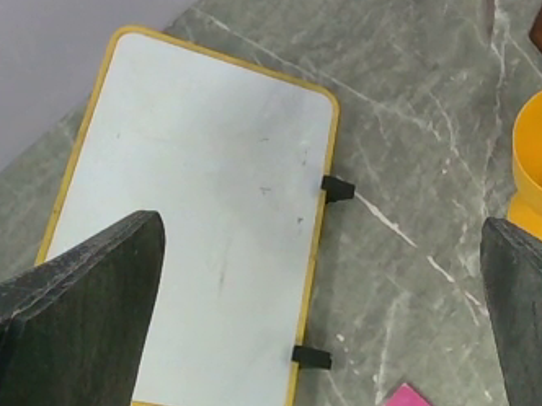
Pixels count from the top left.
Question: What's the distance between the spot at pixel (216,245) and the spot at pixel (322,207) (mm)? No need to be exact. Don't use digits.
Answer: one hundred one millimetres

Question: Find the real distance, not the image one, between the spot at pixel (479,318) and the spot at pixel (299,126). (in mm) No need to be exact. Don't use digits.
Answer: two hundred twenty-six millimetres

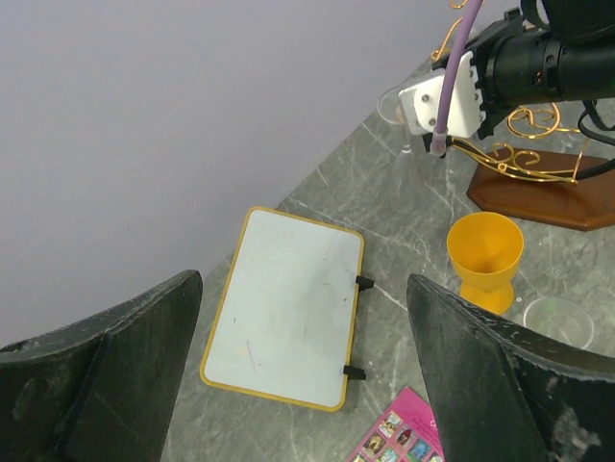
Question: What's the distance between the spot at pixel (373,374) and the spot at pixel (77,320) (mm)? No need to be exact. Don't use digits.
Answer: five hundred twenty-four millimetres

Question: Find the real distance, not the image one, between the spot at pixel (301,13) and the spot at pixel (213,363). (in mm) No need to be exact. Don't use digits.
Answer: five hundred seventy-nine millimetres

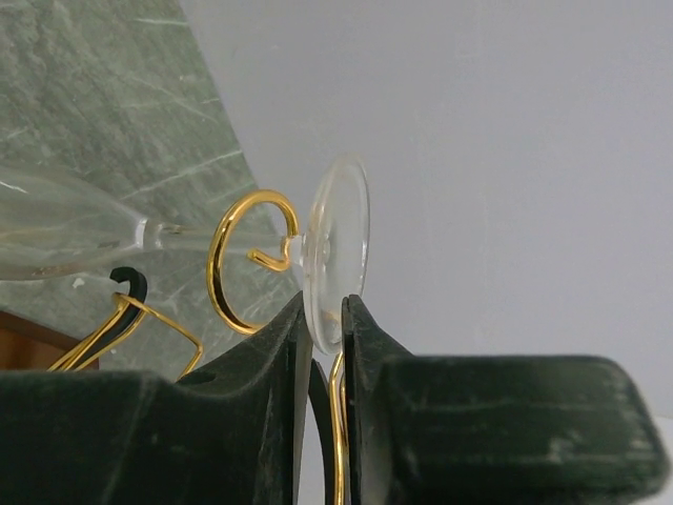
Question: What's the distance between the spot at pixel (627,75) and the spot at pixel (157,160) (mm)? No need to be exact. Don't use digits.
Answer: four hundred twenty-four millimetres

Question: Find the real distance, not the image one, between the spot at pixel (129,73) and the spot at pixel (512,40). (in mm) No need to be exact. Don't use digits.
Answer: three hundred forty millimetres

